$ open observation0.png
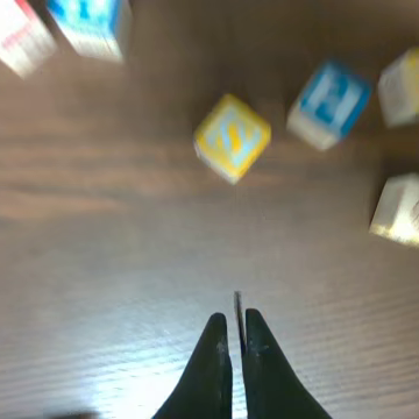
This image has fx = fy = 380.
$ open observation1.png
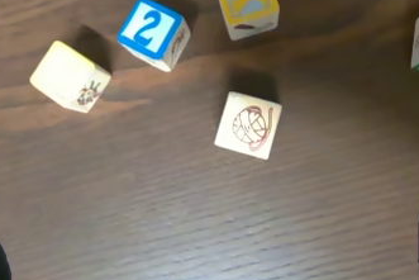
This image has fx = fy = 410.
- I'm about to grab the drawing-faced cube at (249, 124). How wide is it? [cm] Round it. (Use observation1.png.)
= 3
